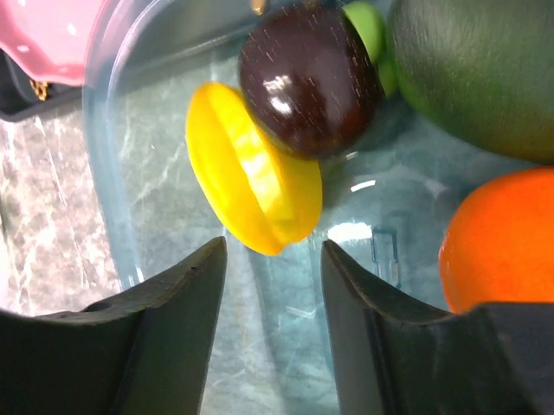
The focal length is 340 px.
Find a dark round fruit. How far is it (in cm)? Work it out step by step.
Pixel: (310, 86)
Edges: (269, 15), (348, 147)
Span in pixels = sqrt((348 - 269)**2 + (147 - 15)**2) = 154 px
Real span ~ 5.8 cm
Distance from the camera = focal length * real span / span in pixels = 340 * 5.8 / 154 = 12.8 cm
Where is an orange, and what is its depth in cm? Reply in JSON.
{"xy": [497, 250], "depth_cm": 10.9}
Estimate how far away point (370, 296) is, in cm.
8.3
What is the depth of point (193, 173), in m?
0.241
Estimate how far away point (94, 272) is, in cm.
33.1
